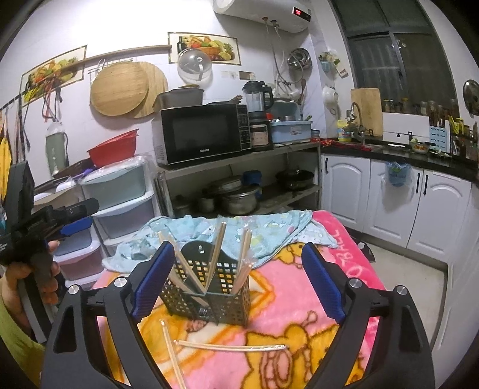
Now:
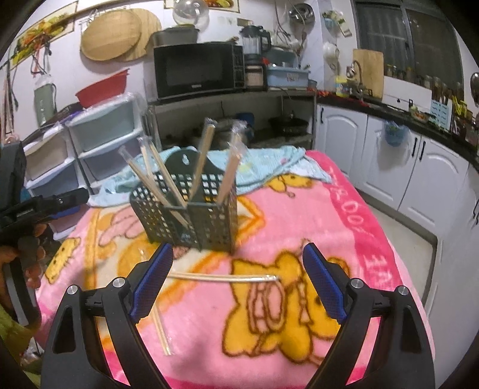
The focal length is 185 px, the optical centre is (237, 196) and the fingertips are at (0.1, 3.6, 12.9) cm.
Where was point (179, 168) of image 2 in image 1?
[195, 255]
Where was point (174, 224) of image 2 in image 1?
[193, 304]
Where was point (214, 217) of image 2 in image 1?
[229, 302]
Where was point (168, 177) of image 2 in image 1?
[186, 264]
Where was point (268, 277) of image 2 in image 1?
[278, 347]
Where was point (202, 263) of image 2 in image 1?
[219, 335]
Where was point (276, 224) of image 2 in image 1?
[285, 298]
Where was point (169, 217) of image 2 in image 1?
[189, 299]
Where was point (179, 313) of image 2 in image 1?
[201, 376]
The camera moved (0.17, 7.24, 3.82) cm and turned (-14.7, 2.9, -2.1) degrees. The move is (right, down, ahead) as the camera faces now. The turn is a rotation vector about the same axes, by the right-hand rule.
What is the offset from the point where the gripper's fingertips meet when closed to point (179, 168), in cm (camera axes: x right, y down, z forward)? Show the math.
Same point in image 1: (195, 255)
Lens distortion: too large to triangulate
Depth: about 31.1 cm
Right of the camera: about -10.3 cm
Down from the camera: about -5.0 cm
From the fingertips = (right, down, depth) - fingertips = (-10.3, -5.0, 31.1) - (0.1, 3.6, 12.9) = (-10.4, -8.6, 18.2) cm
Is that point where the fingertips would close? no
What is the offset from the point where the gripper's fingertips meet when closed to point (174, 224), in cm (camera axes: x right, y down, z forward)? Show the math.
Same point in image 1: (193, 304)
Lens distortion: too large to triangulate
Depth: about 29.6 cm
Right of the camera: about -10.6 cm
Down from the camera: about 4.7 cm
From the fingertips = (right, down, depth) - fingertips = (-10.6, 4.7, 29.6) - (0.1, 3.6, 12.9) = (-10.7, 1.1, 16.7) cm
Is that point where the fingertips would close? no
